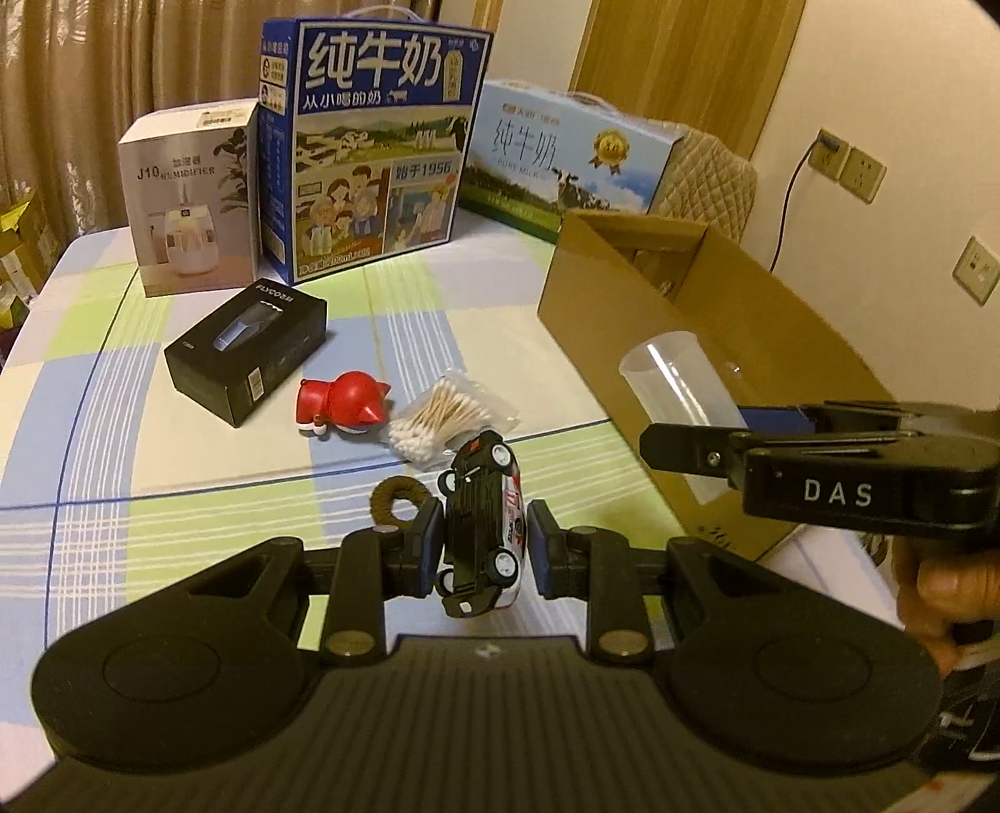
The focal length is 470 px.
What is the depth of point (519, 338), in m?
0.48
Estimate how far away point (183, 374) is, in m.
0.32
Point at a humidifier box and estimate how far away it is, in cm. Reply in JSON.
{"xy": [189, 162], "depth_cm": 32.6}
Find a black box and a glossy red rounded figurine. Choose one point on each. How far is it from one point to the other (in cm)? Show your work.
Black box: pixel (244, 348), depth ~ 32.8 cm
Glossy red rounded figurine: pixel (352, 402), depth ~ 32.5 cm
Difference in the image plane ~ 10.1 cm
Depth difference = 32.8 - 32.5 = 0.3 cm
Straight-line distance = sqrt(difference in the image plane**2 + depth difference**2) = sqrt(10.1**2 + 0.3**2) = 10.1 cm
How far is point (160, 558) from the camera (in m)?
0.24
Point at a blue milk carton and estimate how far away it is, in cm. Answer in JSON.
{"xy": [366, 106], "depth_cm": 37.5}
